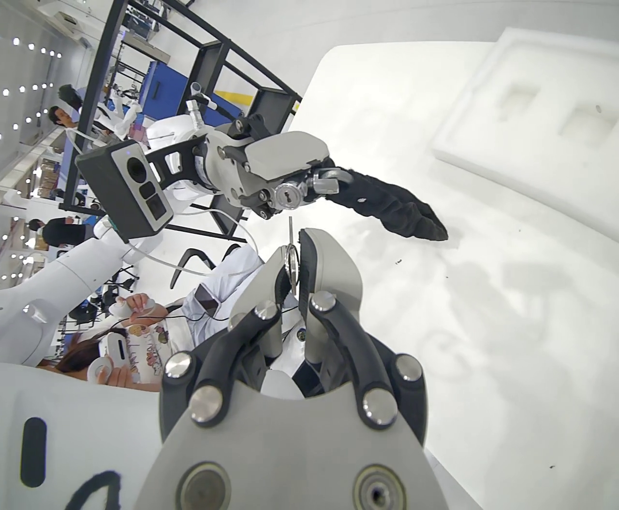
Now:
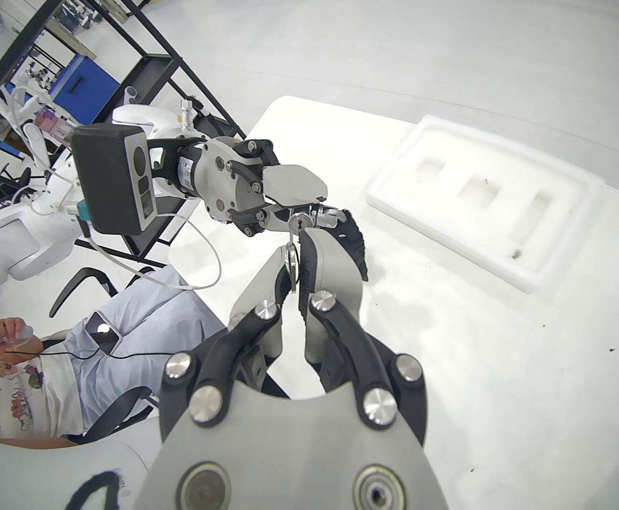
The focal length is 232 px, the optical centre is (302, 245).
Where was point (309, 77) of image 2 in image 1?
[368, 14]
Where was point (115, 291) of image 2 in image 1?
[213, 266]
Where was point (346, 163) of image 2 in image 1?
[407, 112]
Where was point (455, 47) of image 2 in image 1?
out of view
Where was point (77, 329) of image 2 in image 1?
[189, 297]
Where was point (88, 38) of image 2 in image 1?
[160, 41]
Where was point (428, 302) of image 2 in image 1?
[515, 274]
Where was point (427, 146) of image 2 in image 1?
[513, 69]
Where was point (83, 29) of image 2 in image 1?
[155, 33]
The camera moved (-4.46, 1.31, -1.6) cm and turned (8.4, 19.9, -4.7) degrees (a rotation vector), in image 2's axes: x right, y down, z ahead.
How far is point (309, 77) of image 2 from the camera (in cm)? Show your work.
Match in image 1: (368, 14)
Lens distortion: too large to triangulate
Depth ≈ 166.8 cm
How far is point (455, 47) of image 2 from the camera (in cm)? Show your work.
Match in image 1: out of view, so can't triangulate
Depth ≈ 125.1 cm
